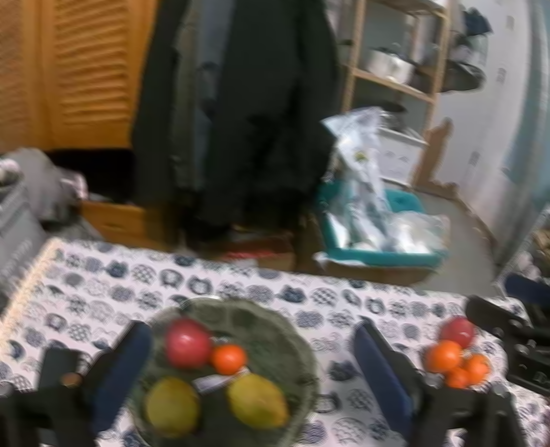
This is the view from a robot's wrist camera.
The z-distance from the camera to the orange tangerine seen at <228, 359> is 30.4 centimetres.
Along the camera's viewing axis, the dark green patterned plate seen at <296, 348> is 33.0 centimetres out.
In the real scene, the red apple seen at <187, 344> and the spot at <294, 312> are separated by 17.5 centimetres, point to point.
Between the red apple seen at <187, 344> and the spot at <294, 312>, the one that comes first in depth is the red apple seen at <187, 344>.
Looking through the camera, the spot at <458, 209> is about 167.2 centimetres away.
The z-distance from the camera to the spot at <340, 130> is 52.2 centimetres.
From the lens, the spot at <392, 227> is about 64.4 centimetres away.
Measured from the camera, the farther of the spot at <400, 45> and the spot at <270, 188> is the spot at <400, 45>.
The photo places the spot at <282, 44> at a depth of 46.3 centimetres.
